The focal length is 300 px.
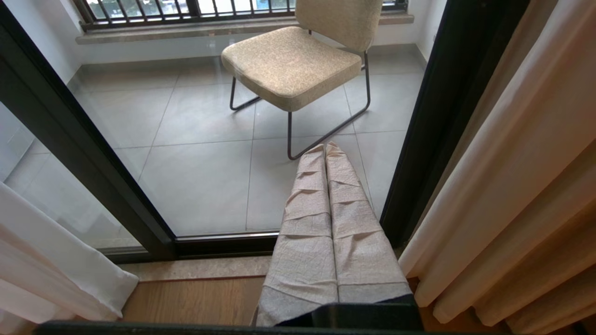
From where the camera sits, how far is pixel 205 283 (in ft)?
3.654

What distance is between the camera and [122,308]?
107.4 centimetres

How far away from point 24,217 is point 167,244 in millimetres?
459

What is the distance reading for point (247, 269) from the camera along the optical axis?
1.124 metres

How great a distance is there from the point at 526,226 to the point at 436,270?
274 mm

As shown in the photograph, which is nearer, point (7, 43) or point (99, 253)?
point (7, 43)

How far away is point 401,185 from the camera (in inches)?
34.45

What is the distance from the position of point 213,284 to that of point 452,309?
0.791 meters

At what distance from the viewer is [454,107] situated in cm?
70.4

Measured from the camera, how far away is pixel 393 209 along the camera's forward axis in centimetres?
95.9

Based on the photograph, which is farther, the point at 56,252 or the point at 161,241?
the point at 161,241

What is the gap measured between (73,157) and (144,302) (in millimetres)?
618

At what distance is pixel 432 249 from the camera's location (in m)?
0.772

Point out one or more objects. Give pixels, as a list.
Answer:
- beige drape [521,162]

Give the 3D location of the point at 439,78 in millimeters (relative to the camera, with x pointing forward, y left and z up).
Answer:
(656, -298, 220)

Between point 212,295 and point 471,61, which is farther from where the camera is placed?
point 212,295

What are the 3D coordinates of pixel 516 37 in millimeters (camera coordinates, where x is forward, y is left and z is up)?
(553, -394, 264)

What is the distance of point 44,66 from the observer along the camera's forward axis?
594 millimetres
